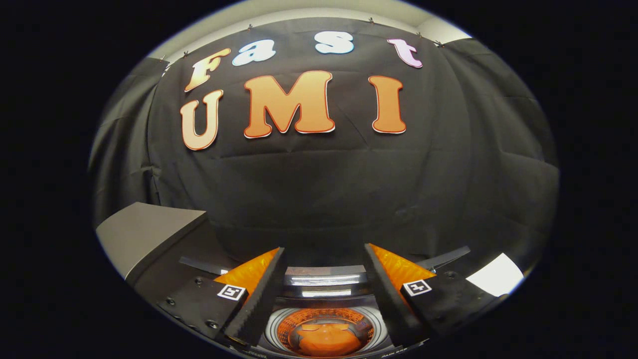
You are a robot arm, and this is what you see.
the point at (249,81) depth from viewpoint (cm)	54
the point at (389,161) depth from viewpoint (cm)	70
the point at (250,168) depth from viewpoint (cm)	66
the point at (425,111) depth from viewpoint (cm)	64
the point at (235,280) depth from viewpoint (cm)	7
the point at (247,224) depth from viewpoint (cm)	74
